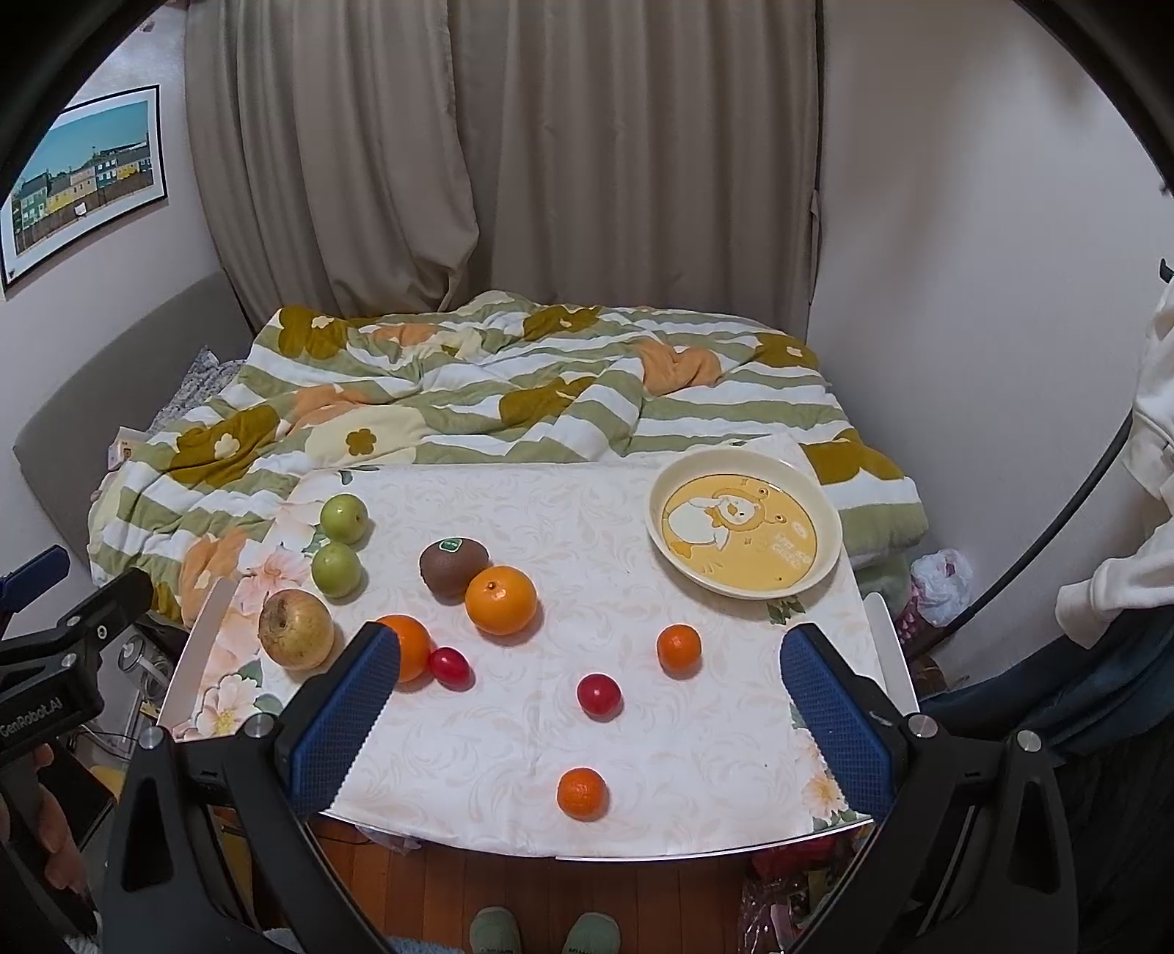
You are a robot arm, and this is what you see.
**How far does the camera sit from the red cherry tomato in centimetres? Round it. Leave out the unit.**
32

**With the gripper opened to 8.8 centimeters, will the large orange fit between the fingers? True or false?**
true

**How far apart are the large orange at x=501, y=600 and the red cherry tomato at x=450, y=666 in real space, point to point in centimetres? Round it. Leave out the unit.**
7

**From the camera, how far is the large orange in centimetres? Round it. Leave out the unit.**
34

